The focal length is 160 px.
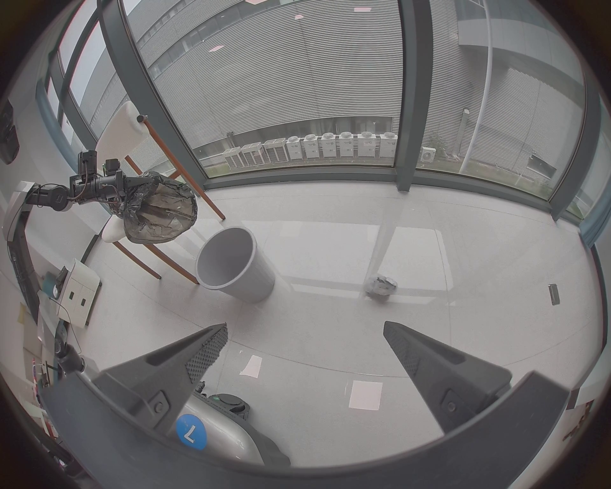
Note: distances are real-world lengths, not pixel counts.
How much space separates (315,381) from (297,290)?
312mm

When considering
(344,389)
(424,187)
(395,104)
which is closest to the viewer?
(344,389)

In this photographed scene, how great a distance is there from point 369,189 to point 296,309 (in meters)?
0.692

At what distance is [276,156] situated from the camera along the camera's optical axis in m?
0.960

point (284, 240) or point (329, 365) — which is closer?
point (329, 365)

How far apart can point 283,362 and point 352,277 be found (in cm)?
37.8

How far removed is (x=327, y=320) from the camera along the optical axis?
20.51 inches

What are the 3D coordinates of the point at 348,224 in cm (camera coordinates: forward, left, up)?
(72.5, -19.8, 9.2)

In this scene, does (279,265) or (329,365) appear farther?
(279,265)

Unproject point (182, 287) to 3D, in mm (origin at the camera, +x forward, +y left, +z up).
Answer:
(705, 617, -216)

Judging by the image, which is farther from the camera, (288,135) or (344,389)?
(288,135)

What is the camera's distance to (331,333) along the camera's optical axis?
0.495 m

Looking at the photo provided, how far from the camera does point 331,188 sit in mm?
888

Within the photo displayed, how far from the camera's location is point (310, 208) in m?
0.829

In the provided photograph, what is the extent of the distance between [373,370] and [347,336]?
13.4cm

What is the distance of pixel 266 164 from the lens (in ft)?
3.328

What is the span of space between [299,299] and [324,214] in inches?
16.47

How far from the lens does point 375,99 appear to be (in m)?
0.579

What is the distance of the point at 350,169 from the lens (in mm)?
877

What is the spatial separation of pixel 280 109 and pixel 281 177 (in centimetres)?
38.8

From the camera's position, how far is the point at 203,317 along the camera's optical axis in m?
0.599

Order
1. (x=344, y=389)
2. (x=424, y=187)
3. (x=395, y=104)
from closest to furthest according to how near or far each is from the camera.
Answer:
(x=344, y=389) → (x=395, y=104) → (x=424, y=187)

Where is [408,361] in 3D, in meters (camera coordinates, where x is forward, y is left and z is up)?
(0.064, -0.052, -0.058)
